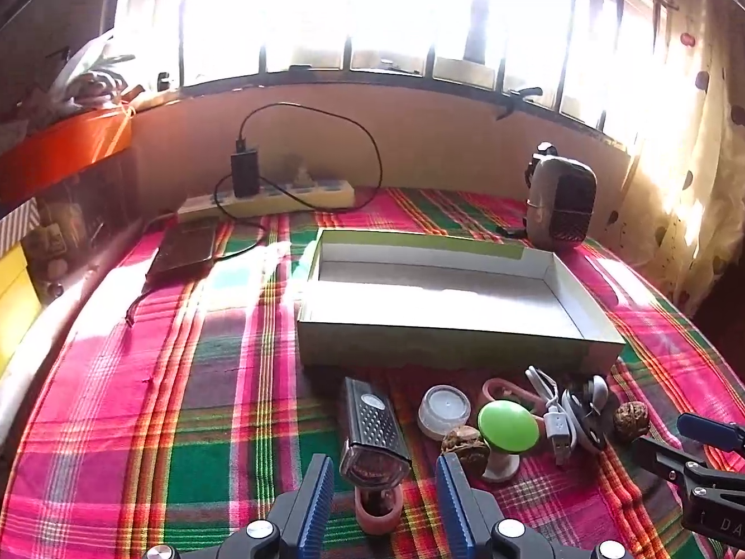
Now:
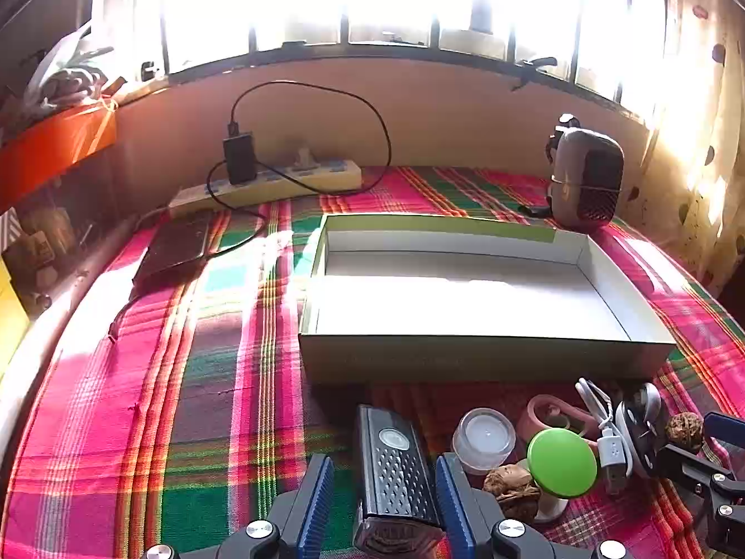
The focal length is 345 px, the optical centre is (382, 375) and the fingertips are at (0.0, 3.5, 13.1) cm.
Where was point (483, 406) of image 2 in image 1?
[444, 383]
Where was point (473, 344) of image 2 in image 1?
[438, 334]
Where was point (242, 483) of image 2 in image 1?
[243, 440]
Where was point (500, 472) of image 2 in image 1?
[455, 429]
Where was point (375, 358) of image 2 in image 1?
[358, 343]
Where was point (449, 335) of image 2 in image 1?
[419, 327]
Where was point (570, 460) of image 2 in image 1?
[515, 425]
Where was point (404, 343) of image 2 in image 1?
[382, 332]
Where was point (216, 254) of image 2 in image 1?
[222, 258]
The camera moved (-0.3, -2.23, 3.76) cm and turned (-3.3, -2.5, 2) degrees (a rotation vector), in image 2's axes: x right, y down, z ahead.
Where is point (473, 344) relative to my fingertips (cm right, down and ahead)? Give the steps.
Match in image 1: (438, 334)
Lens distortion: small
Corrected for the turn = (438, 334) rotated by (3.3, 2.5, -2) degrees = (452, 311)
Shift in y = 311 - 344 = -33 px
Pixels from centre = 311 - 375 = -64 px
Depth = (focal length × move down - pixels from centre × move ahead) / shift = (345 × (-2.23) - (-64) × 3.76) / (-33) = (-769.35 - (-240.64)) / (-33) = -528.71 / (-33) = 16.0 cm
Right of the camera = (x - centre x) × depth / focal length = (473 - 382) × 16.0 / 345 = 4.2 cm
Down from the camera = (y - centre y) × depth / focal length = (344 - 375) × 16.0 / 345 = -1.4 cm
Offset = (right, down, depth) - fingertips = (4.2, -1.4, 16.0) - (0.0, 3.5, 13.1) = (4.2, -4.9, 2.9) cm
Would the fingertips close on that exact spot? no
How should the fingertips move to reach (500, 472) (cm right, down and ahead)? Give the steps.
Match in image 1: (455, 429)
Lens distortion: small
Corrected for the turn = (455, 429) rotated by (3.3, 2.5, -2) degrees = (472, 406)
Shift in y = 406 - 472 = -66 px
Pixels from centre = 406 - 375 = 31 px
Depth = (focal length × move down - pixels from centre × move ahead) / shift = (345 × (-2.23) - 31 × 3.76) / (-66) = (-769.35 - 116.56) / (-66) = -885.91 / (-66) = 13.4 cm
Right of the camera ≈ 4.9 cm
Down from the camera ≈ 4.0 cm
Offset = (right, down, depth) - fingertips = (4.9, 4.0, 13.4) - (0.0, 3.5, 13.1) = (4.9, 0.5, 0.3) cm
Would the fingertips close on that exact spot? maybe
